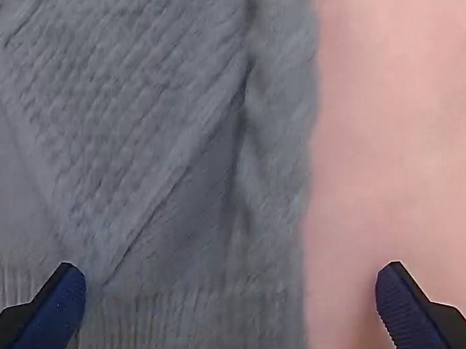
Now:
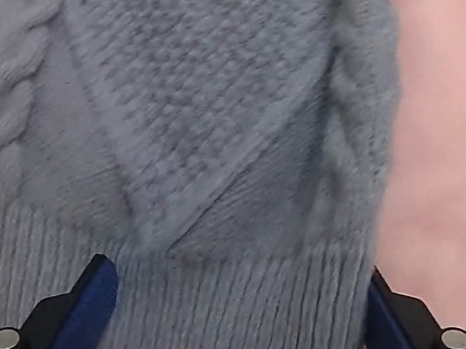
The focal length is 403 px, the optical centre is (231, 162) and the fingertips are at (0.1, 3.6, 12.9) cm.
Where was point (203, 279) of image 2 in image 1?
[138, 314]
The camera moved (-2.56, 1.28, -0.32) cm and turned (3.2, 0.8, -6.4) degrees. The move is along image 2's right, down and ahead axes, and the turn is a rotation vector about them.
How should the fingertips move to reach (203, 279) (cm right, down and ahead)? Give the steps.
Same point in image 1: (138, 314)
Lens distortion: too large to triangulate
Depth by eye ≈ 10.4 cm
Right of the camera = (x - centre x) × depth / focal length = (203 - 231) × 10.4 / 403 = -0.7 cm
Down from the camera = (y - centre y) × depth / focal length = (279 - 162) × 10.4 / 403 = 3.0 cm
Offset = (right, down, depth) - fingertips = (-0.7, 3.0, 10.4) - (0.1, 3.6, 12.9) = (-0.8, -0.6, -2.5) cm
Between the fingers? maybe
